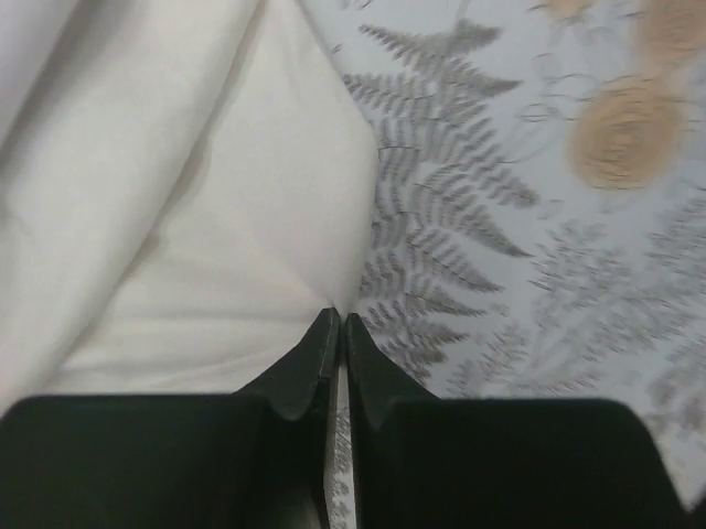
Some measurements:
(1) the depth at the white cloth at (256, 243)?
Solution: 18.0 cm
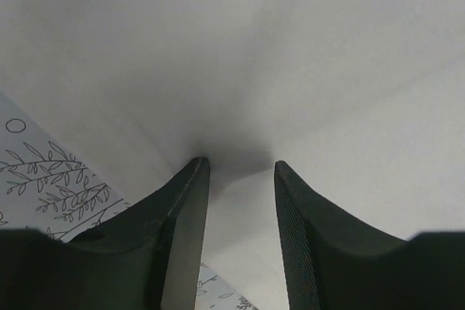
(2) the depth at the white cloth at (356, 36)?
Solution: 13.2 cm
